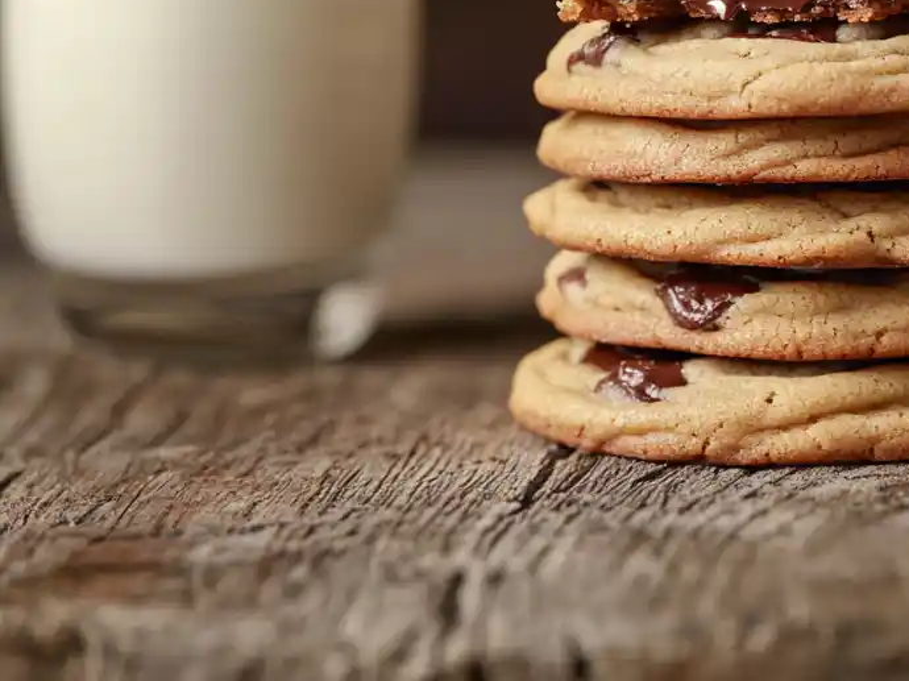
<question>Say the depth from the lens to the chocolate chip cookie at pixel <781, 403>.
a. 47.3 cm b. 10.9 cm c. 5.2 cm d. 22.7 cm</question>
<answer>a</answer>
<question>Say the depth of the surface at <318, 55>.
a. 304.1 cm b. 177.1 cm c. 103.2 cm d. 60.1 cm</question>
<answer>d</answer>
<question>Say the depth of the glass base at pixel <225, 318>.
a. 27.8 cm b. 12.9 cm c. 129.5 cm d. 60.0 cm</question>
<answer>d</answer>
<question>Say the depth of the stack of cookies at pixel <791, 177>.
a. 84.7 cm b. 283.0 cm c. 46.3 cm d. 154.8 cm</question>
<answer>c</answer>
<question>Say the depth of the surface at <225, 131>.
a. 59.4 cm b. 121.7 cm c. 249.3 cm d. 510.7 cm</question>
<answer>a</answer>
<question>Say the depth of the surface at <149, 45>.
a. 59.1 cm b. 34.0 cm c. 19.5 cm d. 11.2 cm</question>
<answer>a</answer>
